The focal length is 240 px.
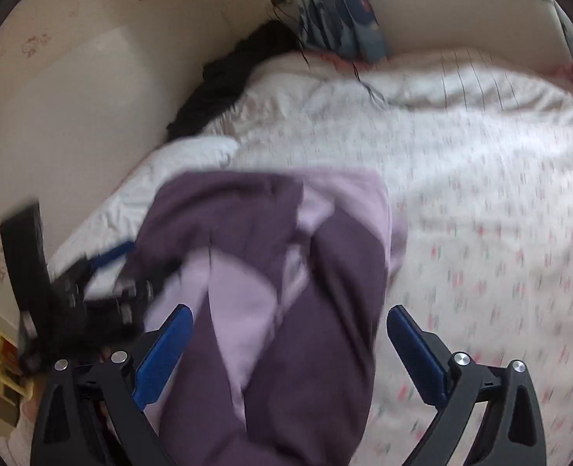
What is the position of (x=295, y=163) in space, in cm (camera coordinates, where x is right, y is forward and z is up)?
(1.6, 43.1, 12.9)

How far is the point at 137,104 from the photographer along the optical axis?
63.3 cm

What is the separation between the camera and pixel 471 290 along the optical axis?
0.528 feet

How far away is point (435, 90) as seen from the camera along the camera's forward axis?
0.46 metres

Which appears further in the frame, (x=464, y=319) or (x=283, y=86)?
(x=283, y=86)

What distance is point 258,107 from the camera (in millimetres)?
676

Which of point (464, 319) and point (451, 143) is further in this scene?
point (451, 143)

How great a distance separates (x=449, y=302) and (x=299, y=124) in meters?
0.57

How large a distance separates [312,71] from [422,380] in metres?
0.88

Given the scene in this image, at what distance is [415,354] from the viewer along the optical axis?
0.248ft

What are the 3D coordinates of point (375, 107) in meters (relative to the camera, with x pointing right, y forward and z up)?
(0.231, 0.537, 0.328)

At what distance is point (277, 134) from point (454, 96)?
49.4cm

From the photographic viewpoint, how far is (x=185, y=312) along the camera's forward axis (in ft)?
0.33

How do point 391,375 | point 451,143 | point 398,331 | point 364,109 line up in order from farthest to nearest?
point 364,109 → point 451,143 → point 391,375 → point 398,331

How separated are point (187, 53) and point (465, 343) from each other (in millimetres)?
1202

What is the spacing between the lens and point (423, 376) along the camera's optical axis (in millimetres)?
66

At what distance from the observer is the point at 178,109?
30.31 inches

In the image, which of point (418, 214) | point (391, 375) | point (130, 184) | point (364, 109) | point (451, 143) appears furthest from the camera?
point (364, 109)

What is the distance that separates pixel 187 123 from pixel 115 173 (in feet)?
0.96

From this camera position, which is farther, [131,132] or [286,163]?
[131,132]

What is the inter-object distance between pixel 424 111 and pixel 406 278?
48.4 cm

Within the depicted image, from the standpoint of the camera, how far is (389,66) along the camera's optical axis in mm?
658

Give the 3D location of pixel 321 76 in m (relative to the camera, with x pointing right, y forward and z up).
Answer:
(0.120, 0.692, 0.538)
